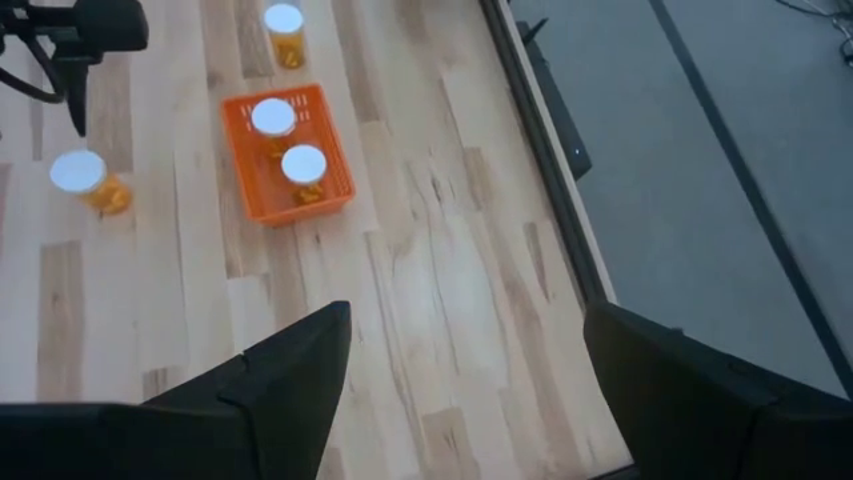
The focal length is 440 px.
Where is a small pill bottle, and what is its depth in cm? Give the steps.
Pixel: (81, 178)
Edge pixels: (82, 200), (103, 163)
Size in pixels = sqrt((103 - 82)^2 + (200 - 163)^2) = 43 px
Actual size ≈ 4.1 cm
Depth = focal length * actual size / size in pixels = 440 * 4.1 / 43 = 42.0 cm
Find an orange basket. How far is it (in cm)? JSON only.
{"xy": [276, 195], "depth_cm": 50.6}
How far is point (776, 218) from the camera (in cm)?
168.1
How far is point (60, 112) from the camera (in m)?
0.497
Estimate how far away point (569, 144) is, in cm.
103.7
